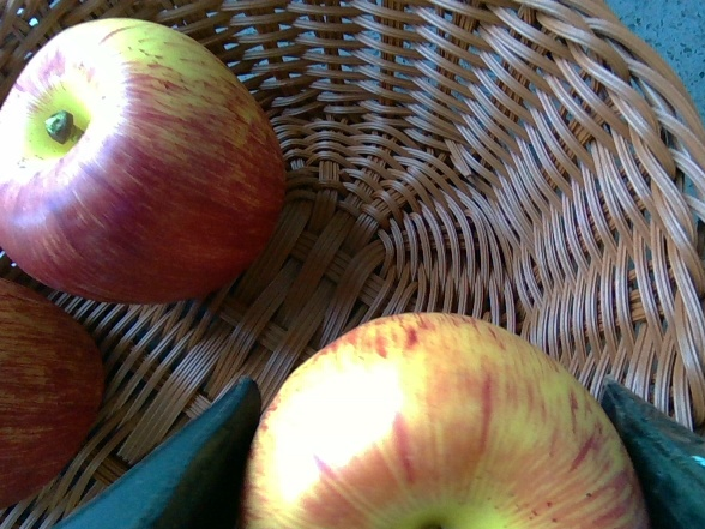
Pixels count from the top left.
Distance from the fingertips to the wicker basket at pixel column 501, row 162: 9.3 cm.
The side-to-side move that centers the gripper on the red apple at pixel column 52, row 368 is 9.9 cm to the left.
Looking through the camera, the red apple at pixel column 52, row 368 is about 12.9 cm away.
